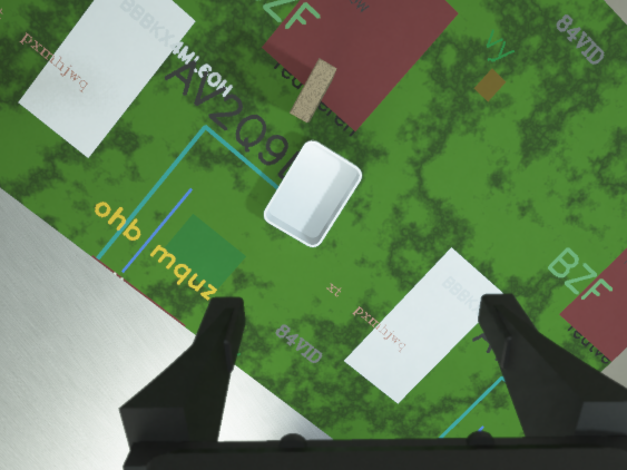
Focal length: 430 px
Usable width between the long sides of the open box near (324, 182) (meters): 0.05m
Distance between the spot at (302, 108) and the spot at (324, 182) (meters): 0.10m
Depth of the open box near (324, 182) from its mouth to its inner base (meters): 0.02m
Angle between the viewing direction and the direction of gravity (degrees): 15 degrees
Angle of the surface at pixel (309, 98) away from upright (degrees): 90 degrees
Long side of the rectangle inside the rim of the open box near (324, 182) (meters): 0.07m
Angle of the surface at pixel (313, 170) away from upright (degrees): 90 degrees
